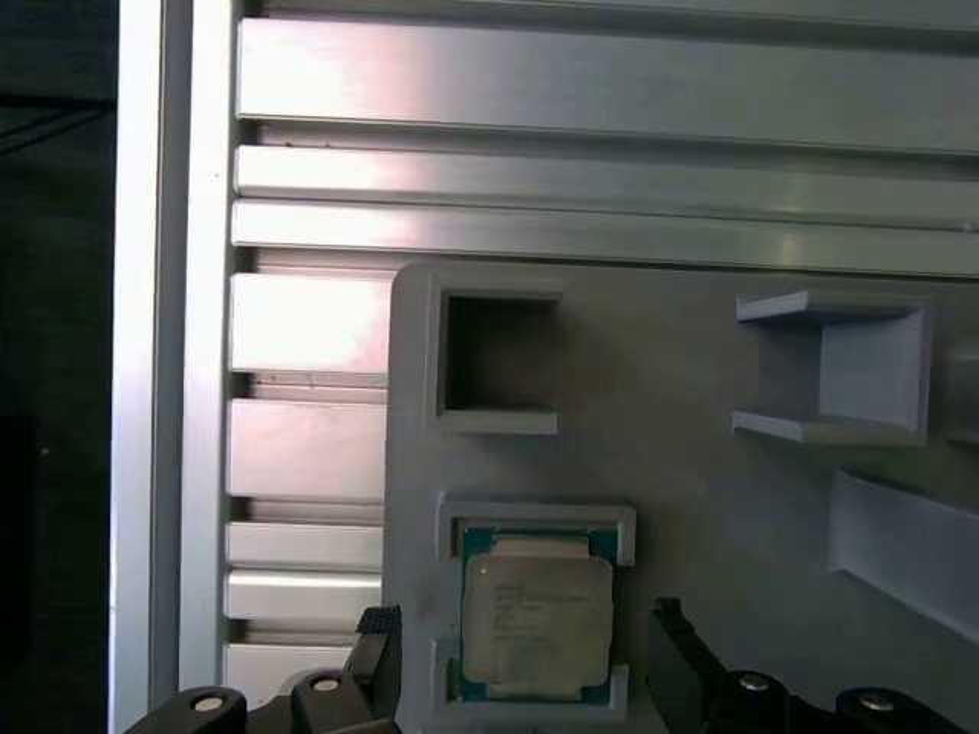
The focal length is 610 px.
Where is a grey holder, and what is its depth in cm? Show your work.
Position in the image: (845, 355)
Opposite edges: (761, 364), (929, 372)
Apparent size = sqrt((929 - 761)**2 + (372 - 364)**2) = 168 px
Physical size ~ 4.6 cm
Depth = focal length * physical size / apparent size = 610 * 4.6 / 168 = 16.7 cm
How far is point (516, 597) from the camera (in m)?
0.175
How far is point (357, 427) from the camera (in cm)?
19.4
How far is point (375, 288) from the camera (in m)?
0.192
